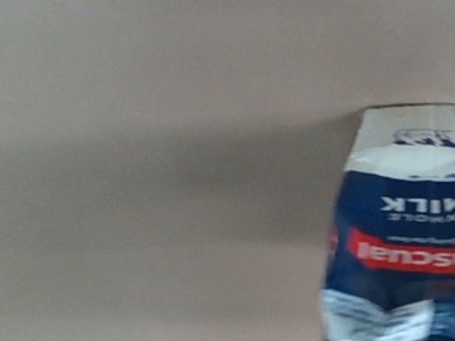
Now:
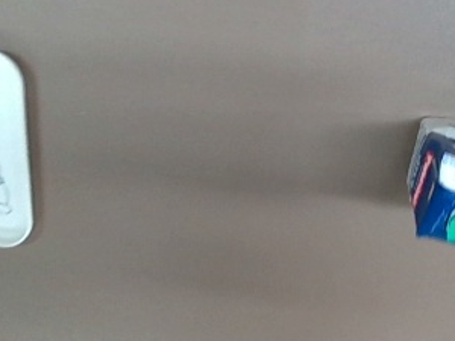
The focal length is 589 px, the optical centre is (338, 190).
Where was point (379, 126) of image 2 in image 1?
[300, 131]
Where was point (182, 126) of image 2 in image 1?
[12, 168]
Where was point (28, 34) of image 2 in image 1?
out of view
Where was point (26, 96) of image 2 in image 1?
out of view
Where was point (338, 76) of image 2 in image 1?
[217, 61]
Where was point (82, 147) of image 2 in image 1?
out of view
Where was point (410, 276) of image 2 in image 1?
hidden
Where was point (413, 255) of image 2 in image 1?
hidden
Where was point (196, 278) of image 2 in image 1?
out of view
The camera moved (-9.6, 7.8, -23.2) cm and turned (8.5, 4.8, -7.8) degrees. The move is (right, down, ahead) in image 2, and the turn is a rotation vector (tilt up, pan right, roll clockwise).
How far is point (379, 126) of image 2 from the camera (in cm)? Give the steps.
Same point in image 1: (300, 131)
Lens distortion: small
Corrected for the turn = (300, 131) rotated by (-8.5, -4.8, 7.8) degrees = (253, 210)
Shift in x = 253 − 379 = -126 px
Pixels from centre = 253 − 338 = -85 px
Depth = (focal length × move right − pixels from centre × move ahead) ÷ shift = (589 × (-9.6) − (-85) × (-23.2)) ÷ (-126) = (-5654.4 − 1972) ÷ (-126) = -7626.4 ÷ (-126) = 60.5 cm
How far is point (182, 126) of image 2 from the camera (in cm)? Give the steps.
Same point in image 1: (12, 168)
Lens distortion: small
Corrected for the turn = (12, 168) rotated by (-8.5, -4.8, 7.8) degrees = (-55, 207)
Shift in x = -55 − 182 = -237 px
Pixels from centre = -55 − 338 = -393 px
Depth = (focal length × move right − pixels from centre × move ahead) ÷ shift = (589 × (-9.6) − (-393) × (-23.2)) ÷ (-237) = (-5654.4 − 9117.6) ÷ (-237) = -14772 ÷ (-237) = 62.3 cm
